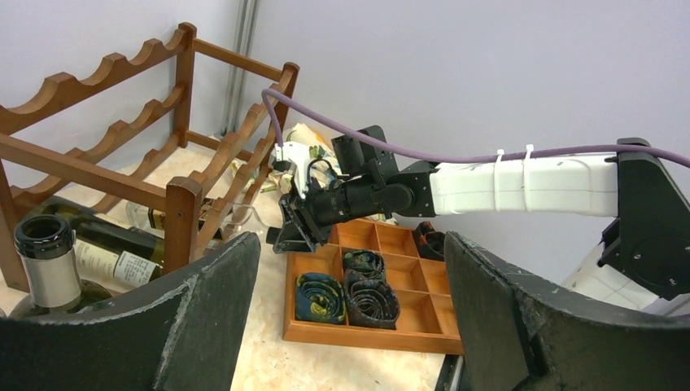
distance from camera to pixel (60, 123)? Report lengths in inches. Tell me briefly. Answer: In this image, the depth of pixel (60, 123) is roughly 20.5 in.
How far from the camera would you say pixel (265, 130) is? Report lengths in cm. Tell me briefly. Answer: The depth of pixel (265, 130) is 89.0 cm.
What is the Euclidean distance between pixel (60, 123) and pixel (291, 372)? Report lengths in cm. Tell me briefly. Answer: A string stretched from pixel (60, 123) to pixel (291, 372) would measure 50.4 cm.
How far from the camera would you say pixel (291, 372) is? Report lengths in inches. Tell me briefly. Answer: From the viewpoint of this photo, pixel (291, 372) is 19.6 in away.
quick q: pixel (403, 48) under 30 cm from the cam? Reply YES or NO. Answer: NO
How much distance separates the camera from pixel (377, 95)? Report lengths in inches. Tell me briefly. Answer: Pixel (377, 95) is at a depth of 29.2 in.
